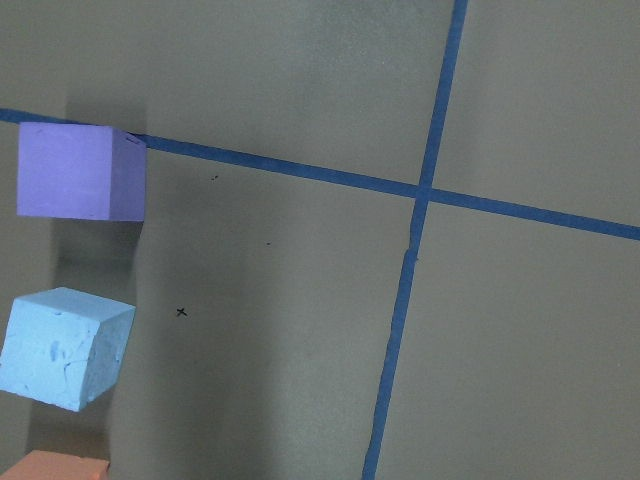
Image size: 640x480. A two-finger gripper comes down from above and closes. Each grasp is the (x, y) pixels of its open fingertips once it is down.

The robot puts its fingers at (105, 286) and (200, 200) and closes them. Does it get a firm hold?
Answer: No

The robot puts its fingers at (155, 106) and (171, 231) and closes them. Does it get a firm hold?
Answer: No

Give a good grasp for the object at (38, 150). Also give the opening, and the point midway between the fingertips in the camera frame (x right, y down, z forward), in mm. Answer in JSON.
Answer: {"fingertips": [[58, 118], [118, 233]], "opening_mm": 90, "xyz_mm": [-162, -43, 321]}

